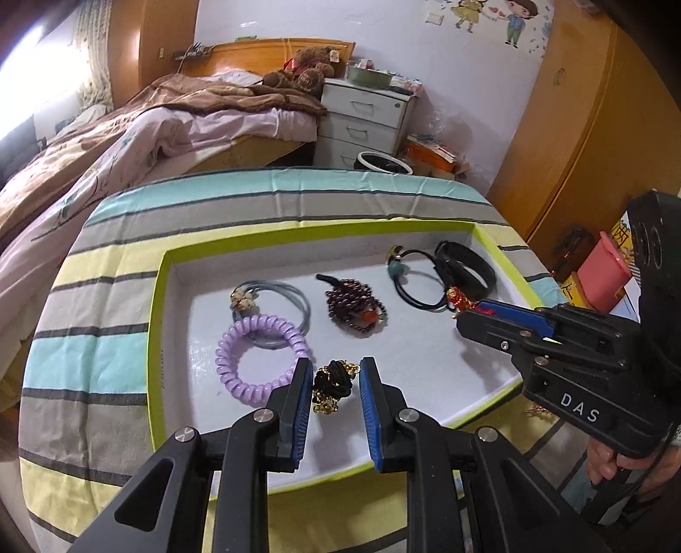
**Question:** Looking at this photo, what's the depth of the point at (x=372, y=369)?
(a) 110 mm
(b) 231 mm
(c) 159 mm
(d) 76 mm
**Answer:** a

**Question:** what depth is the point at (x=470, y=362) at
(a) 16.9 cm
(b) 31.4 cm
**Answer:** a

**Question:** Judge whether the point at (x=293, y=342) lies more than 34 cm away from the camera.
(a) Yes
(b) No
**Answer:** b

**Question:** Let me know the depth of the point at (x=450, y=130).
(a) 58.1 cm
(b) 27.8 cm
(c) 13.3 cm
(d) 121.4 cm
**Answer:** d

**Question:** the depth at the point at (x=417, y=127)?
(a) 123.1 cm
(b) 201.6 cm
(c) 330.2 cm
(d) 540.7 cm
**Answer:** a

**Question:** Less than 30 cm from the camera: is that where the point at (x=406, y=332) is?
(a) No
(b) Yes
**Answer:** b

